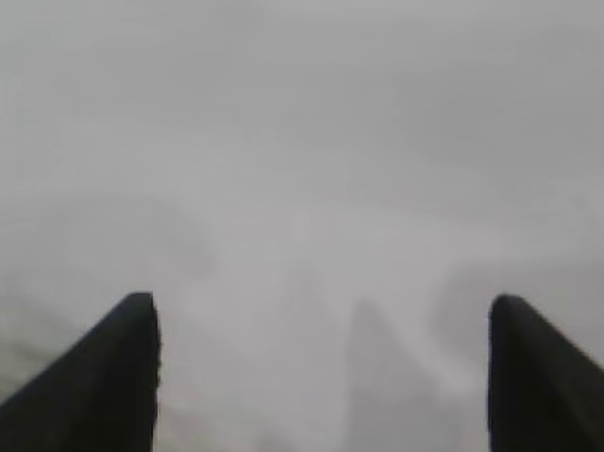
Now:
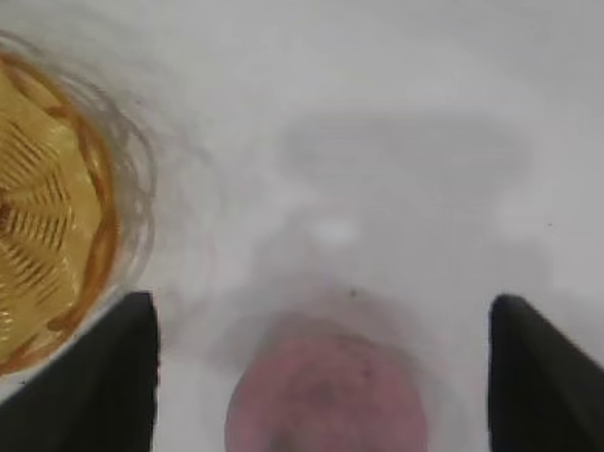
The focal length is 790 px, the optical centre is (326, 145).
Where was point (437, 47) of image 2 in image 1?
hidden
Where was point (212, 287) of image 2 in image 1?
out of view
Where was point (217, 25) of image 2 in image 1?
[290, 394]
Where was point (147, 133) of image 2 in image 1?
out of view
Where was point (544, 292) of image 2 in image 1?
out of view
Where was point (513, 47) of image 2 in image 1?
out of view
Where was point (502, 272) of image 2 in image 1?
out of view
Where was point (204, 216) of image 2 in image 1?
out of view
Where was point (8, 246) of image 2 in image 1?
out of view
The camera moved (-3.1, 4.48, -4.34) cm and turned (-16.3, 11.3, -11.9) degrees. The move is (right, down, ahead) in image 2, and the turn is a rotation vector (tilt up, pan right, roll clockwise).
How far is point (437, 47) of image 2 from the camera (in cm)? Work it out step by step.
Match in image 1: hidden, so can't triangulate
Depth by eye ≈ 30.5 cm
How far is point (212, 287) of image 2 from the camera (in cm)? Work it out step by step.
Match in image 1: out of view, so can't triangulate
Depth by eye ≈ 30.2 cm
